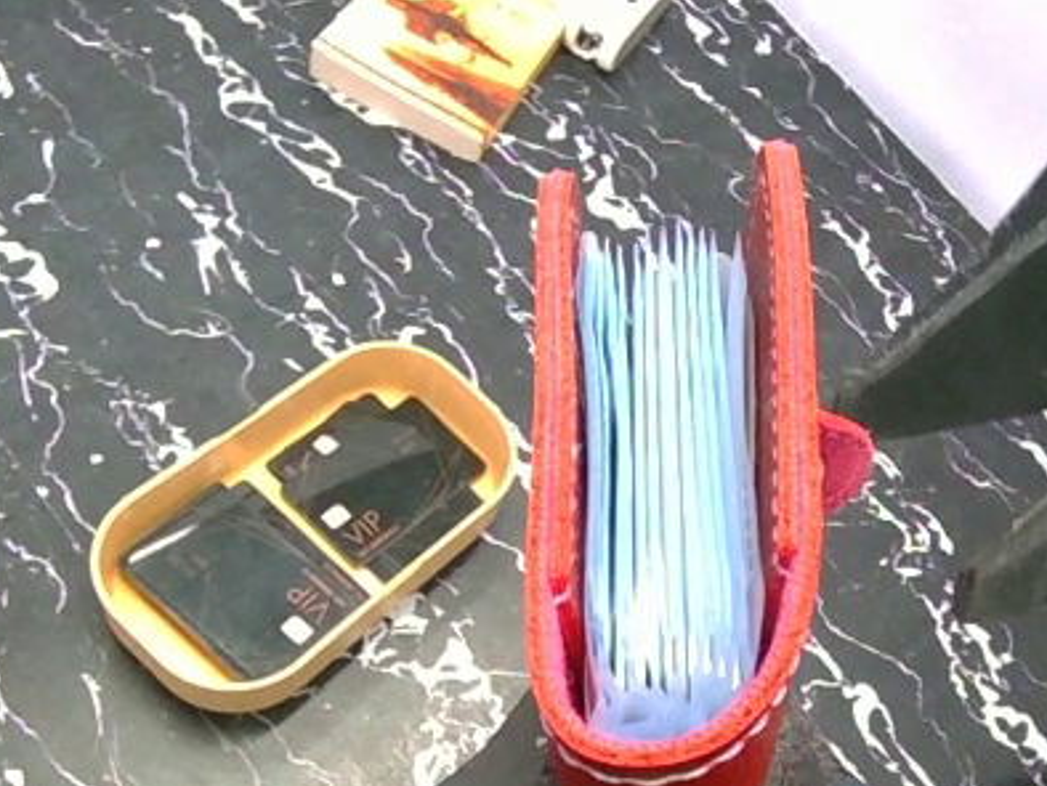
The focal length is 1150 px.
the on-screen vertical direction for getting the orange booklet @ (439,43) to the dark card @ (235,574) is down
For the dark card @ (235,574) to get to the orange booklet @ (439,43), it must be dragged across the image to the right.
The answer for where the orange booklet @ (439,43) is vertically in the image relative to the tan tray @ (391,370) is up.
